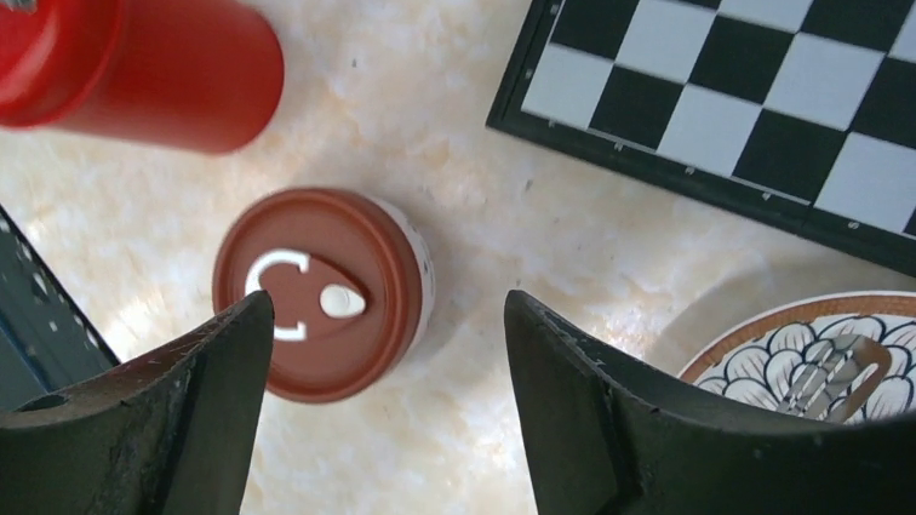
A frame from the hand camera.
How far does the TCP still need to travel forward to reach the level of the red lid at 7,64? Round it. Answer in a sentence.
Ignoring sideways offset, the red lid at 7,64 is ahead of the fingertips along the gripper's axis by 0.10 m.
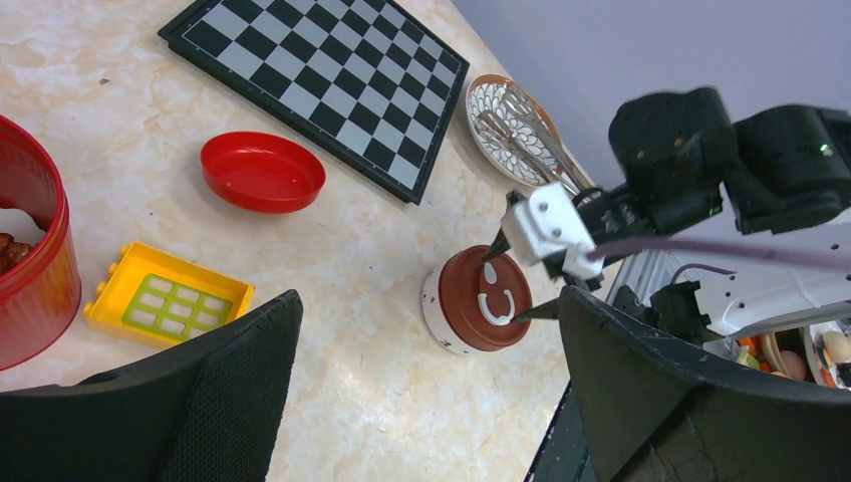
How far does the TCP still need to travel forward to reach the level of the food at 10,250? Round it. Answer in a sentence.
Ignoring sideways offset, the food at 10,250 is ahead of the fingertips along the gripper's axis by 0.07 m.
